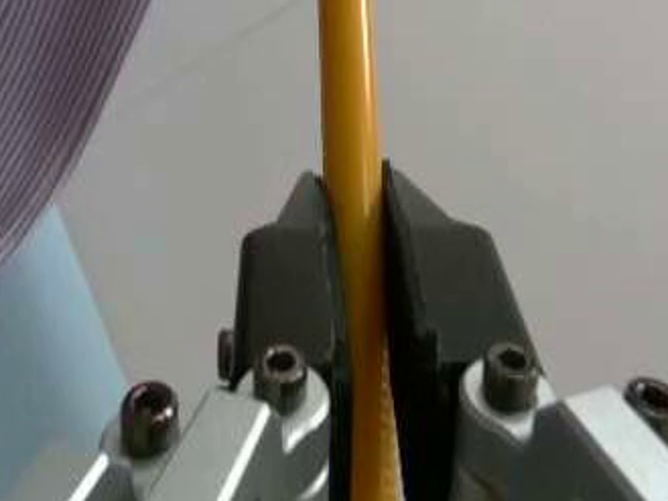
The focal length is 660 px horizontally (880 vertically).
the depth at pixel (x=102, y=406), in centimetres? Pixel (x=102, y=406) sits about 52.4 centimetres away.
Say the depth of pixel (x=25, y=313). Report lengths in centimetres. Its depth is about 50.3 centimetres.
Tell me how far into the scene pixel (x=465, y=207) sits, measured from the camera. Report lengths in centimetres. Somewhere near 64.9 centimetres.
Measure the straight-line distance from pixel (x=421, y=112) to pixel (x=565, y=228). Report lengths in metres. Approximately 0.168 metres.
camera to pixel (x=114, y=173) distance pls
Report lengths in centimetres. 56.9 centimetres from the camera.
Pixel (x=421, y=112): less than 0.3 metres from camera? no
